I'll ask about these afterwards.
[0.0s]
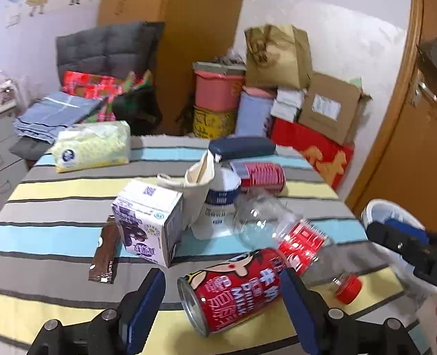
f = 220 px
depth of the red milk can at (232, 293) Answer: 12.7 centimeters
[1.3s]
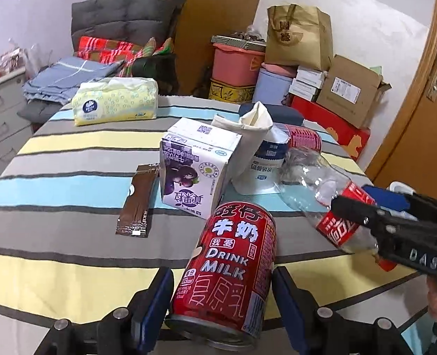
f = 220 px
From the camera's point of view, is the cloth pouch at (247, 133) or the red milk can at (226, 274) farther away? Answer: The cloth pouch
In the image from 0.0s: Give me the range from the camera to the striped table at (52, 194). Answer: 24.6 centimeters
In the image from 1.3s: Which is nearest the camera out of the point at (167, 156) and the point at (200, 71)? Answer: The point at (167, 156)
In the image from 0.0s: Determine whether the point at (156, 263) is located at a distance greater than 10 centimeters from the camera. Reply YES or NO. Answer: YES
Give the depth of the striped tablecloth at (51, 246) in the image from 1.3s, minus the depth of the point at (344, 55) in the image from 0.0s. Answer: -66.0 centimeters
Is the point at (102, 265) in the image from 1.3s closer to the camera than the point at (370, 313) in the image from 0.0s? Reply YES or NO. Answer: YES
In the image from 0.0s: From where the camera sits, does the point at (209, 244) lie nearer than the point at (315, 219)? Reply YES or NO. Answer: YES
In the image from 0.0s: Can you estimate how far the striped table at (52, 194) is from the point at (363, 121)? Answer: 114.9 centimeters
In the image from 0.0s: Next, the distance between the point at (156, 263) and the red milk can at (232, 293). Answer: 9.1 centimeters
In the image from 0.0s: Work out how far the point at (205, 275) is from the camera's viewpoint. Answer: 13.6 centimeters
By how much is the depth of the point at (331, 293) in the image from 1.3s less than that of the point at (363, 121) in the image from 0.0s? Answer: 70.4 centimeters
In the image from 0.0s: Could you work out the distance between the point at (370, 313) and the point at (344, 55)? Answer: 107.8 centimeters
